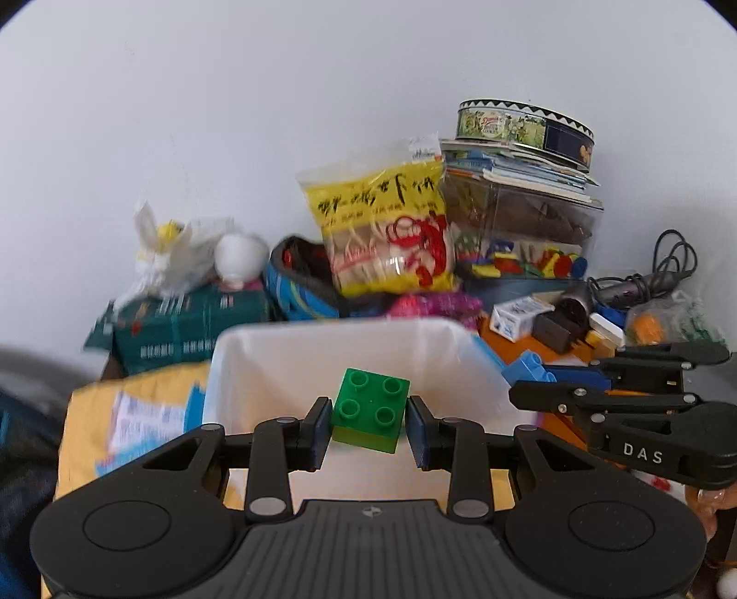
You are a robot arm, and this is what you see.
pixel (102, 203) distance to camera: 19.0 in.
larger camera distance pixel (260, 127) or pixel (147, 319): Pixel (260, 127).
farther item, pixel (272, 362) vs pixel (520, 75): Pixel (520, 75).
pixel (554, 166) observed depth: 17.3 in.
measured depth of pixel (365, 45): 19.5 in.
